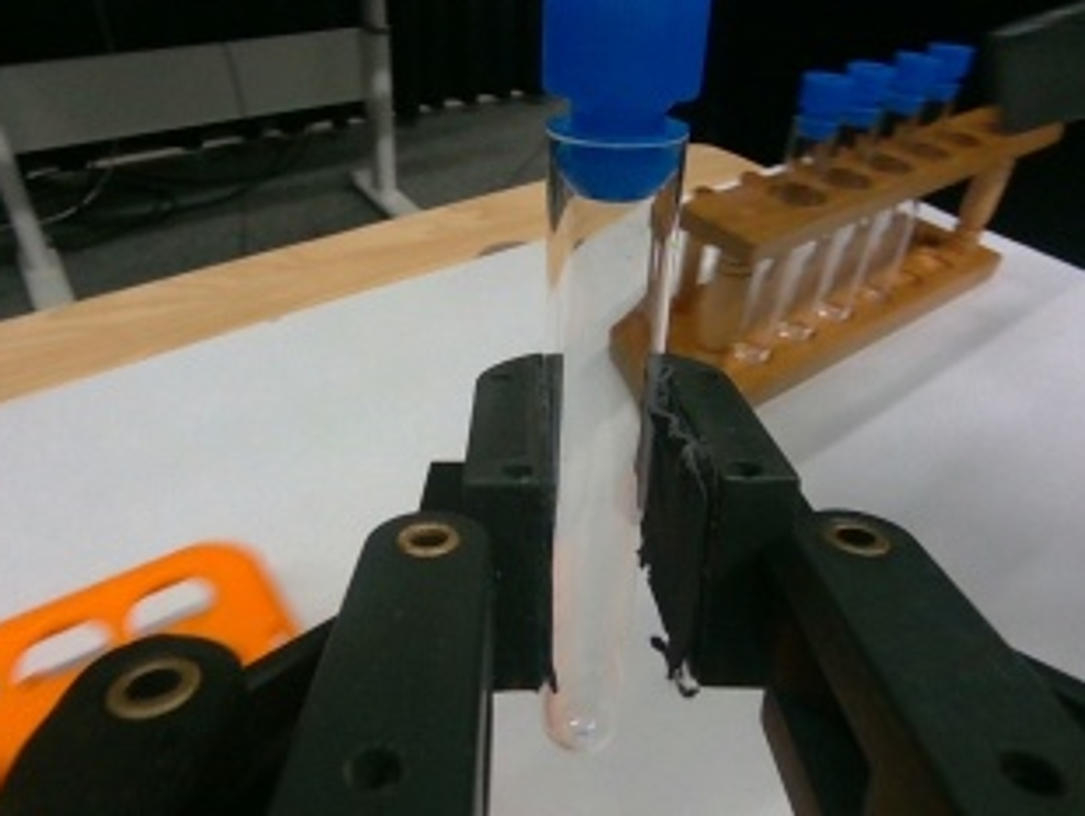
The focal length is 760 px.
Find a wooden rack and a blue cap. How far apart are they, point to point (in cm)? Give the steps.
Wooden rack: at (754, 222), depth ≈ 25.9 cm
Blue cap: at (624, 19), depth ≈ 5.5 cm
Difference across the image ≈ 7.8 cm
Depth difference = 25.9 - 5.5 = 20.4 cm
Straight-line distance = √(difference across the image² + depth difference²) = √(7.8² + 20.4²) = 21.8 cm
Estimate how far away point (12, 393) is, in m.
0.326
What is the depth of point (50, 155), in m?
1.786
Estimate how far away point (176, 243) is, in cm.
162.6
